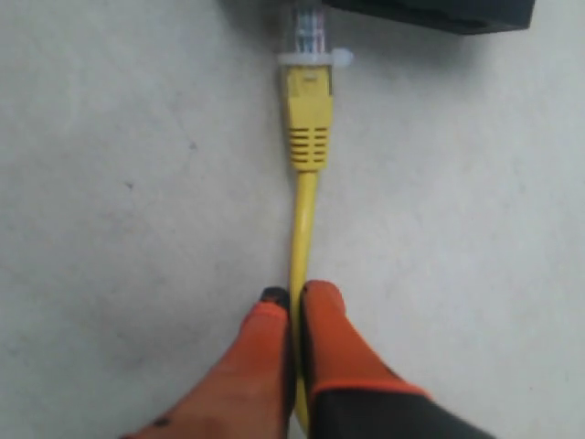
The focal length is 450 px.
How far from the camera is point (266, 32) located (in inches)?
4.53

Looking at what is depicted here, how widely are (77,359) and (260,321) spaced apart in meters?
0.055

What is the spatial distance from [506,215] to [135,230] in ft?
0.424

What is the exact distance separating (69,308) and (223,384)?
2.32 inches

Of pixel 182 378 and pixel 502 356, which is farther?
pixel 502 356

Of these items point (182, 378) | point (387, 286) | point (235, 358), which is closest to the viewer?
point (235, 358)

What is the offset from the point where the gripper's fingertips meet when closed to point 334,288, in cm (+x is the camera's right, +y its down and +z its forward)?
(1.2, -0.7, 1.9)

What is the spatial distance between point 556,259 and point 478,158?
0.065 metres

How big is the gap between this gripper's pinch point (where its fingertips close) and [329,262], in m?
0.026

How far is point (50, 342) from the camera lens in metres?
0.112

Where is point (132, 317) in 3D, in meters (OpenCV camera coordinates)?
(-0.042, 0.031, 0.119)

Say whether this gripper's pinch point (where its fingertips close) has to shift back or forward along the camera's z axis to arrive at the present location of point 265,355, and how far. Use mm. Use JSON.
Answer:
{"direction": "back", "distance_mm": 38}

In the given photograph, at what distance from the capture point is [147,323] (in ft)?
0.397

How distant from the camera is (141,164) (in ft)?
0.362

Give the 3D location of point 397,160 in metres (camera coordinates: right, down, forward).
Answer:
(0.033, -0.013, 0.141)

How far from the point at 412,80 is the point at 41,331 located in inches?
4.78

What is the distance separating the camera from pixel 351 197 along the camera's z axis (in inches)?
5.40

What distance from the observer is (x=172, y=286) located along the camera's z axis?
0.121 m

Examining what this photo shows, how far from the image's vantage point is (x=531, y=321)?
0.187m

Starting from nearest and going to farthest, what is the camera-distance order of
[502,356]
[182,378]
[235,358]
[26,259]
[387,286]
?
[235,358], [26,259], [182,378], [387,286], [502,356]

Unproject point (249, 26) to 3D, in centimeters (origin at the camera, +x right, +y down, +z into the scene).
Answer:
(-1.1, -4.3, 11.3)

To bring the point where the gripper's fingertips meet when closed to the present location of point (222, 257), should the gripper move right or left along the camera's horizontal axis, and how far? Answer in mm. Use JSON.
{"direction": "left", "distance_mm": 21}

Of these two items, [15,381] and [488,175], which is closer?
[15,381]

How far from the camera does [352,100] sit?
5.09 inches

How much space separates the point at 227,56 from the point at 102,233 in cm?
5.3

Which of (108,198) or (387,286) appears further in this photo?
(387,286)

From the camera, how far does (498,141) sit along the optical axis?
156mm
